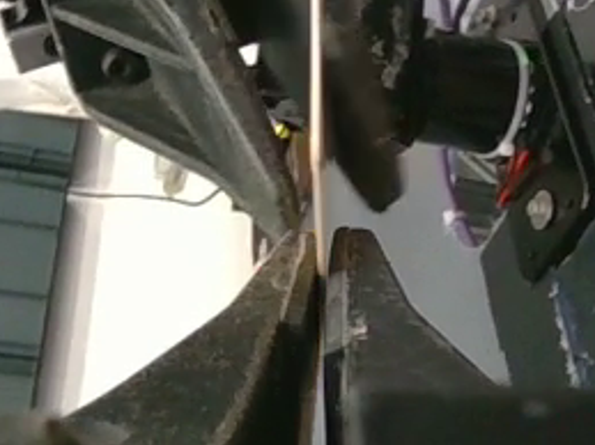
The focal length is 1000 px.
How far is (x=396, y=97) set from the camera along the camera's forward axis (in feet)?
1.58

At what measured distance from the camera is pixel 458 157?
608 millimetres

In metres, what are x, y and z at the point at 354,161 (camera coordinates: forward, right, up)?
(0.170, 0.010, 0.011)

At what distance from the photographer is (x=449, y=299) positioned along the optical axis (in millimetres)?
593

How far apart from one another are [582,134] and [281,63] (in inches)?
12.18

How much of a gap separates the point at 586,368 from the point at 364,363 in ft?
1.22

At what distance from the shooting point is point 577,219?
45.5 cm

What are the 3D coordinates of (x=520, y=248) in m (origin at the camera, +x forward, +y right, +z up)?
(0.506, 0.115, -0.013)

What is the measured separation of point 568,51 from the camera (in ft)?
1.61

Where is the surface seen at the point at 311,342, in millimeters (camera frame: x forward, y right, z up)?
(101, 2, -12)

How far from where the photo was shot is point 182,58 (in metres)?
0.18

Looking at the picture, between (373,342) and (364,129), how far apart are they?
0.08 metres

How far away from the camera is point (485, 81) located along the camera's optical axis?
1.639 ft

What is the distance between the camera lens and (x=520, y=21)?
0.55 m

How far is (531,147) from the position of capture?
0.51 metres
